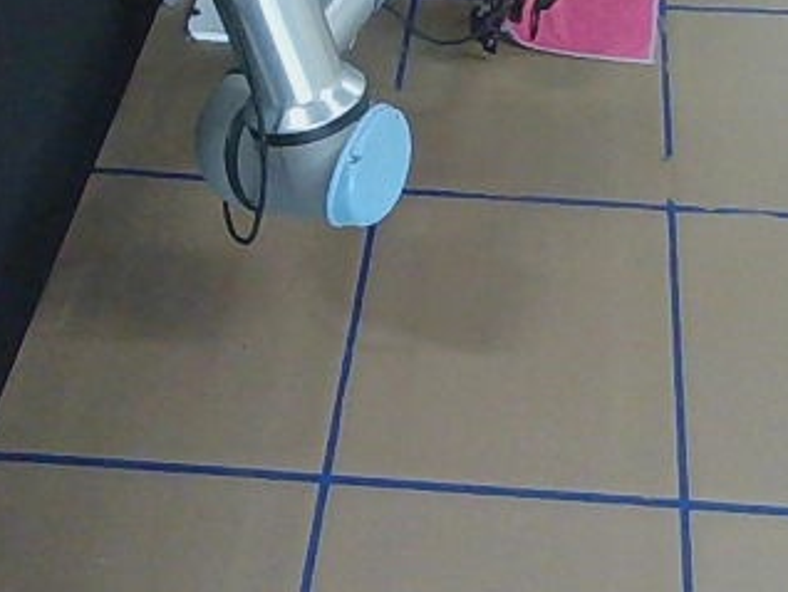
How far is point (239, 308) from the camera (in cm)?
114.7
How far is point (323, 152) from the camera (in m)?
0.81
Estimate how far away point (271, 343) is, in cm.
111.8
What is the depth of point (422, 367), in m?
1.10
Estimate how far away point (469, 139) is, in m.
1.30
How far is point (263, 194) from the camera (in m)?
0.86
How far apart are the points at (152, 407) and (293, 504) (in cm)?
21.3
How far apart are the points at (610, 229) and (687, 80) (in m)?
0.30
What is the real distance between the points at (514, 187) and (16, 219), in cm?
69.4
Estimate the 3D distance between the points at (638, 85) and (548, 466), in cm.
60.6
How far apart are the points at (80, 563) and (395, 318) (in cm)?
43.2
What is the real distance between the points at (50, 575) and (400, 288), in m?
0.49
